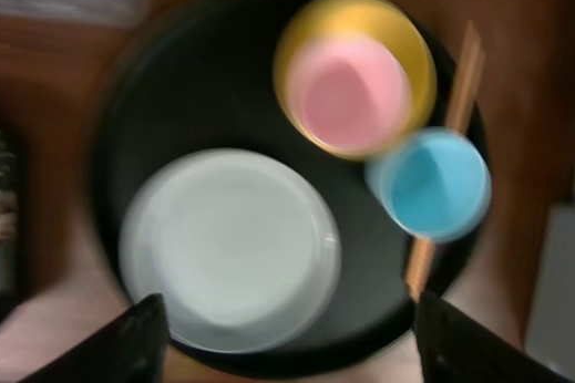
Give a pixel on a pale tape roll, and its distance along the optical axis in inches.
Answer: I can't answer that: there isn't a pale tape roll in the photo.
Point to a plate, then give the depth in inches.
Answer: (x=229, y=248), 13.4 inches
